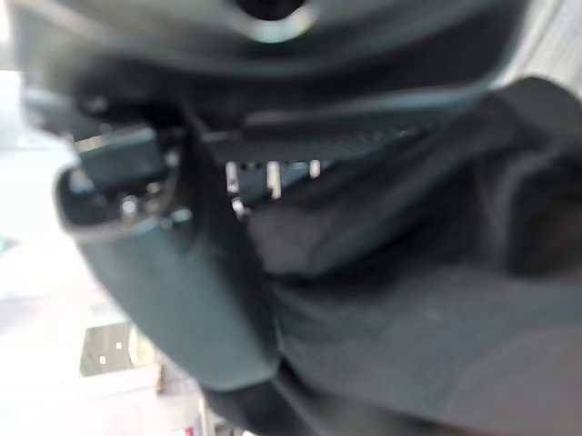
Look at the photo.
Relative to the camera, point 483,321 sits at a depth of 0.078 meters.
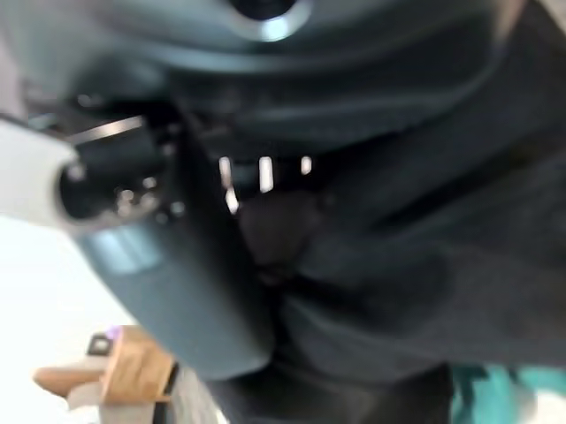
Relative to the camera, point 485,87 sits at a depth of 0.061 meters.
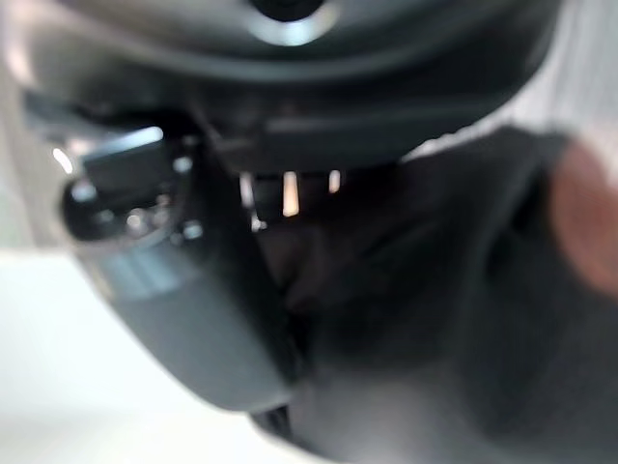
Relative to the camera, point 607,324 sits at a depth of 0.071 meters.
